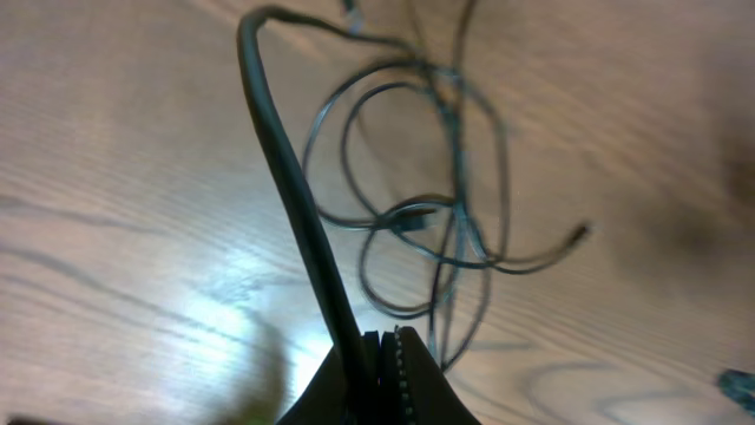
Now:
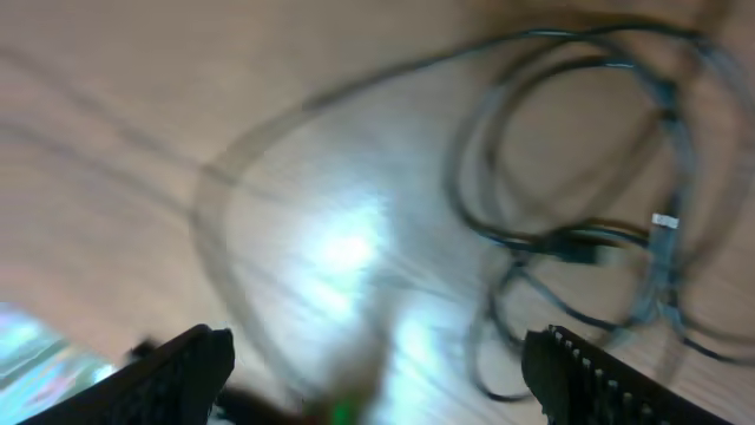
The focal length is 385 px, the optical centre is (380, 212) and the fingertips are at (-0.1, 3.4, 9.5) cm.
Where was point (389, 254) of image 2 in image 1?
[266, 258]
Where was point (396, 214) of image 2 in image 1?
[265, 223]
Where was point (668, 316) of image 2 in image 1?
[477, 254]
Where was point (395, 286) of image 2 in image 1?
[277, 285]
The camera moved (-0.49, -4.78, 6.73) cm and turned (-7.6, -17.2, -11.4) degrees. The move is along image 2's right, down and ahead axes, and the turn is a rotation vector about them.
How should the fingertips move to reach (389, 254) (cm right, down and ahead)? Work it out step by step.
Match in image 1: (266, 258)
Lens distortion: small
Corrected for the turn = (266, 258) rotated by (7.6, 17.2, 11.4) degrees = (383, 195)
Disparity in y = 195 − 254 = -59 px
Pixels from centre = 195 − 212 = -17 px
Depth = (focal length × move down − pixels from centre × move ahead) / disparity = (385 × (-4.78) − (-17) × 6.73) / (-59) = (-1840.3 − (-114.41)) / (-59) = -1725.89 / (-59) = 29.3 cm
Right of the camera = (x − centre x) × depth / focal length = (389 − 380) × 29.3 / 385 = 0.7 cm
Down from the camera = (y − centre y) × depth / focal length = (254 − 212) × 29.3 / 385 = 3.2 cm
Offset = (right, down, depth) − fingertips = (0.7, 3.2, 29.3) − (-0.1, 3.4, 9.5) = (0.8, -0.2, 19.8) cm
Between the fingers? no
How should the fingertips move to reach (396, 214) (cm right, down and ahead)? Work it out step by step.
Match in image 1: (265, 223)
Lens distortion: small
Corrected for the turn = (265, 223) rotated by (7.6, 17.2, 11.4) degrees = (388, 161)
Disparity in y = 161 − 214 = -53 px
Pixels from centre = 161 − 212 = -51 px
Depth = (focal length × move down − pixels from centre × move ahead) / disparity = (385 × (-4.78) − (-51) × 6.73) / (-53) = (-1840.3 − (-343.23)) / (-53) = -1497.07 / (-53) = 28.2 cm
Right of the camera = (x − centre x) × depth / focal length = (396 − 380) × 28.2 / 385 = 1.2 cm
Down from the camera = (y − centre y) × depth / focal length = (214 − 212) × 28.2 / 385 = 0.1 cm
Offset = (right, down, depth) − fingertips = (1.2, 0.1, 28.2) − (-0.1, 3.4, 9.5) = (1.3, -3.3, 18.7) cm
Between the fingers? no
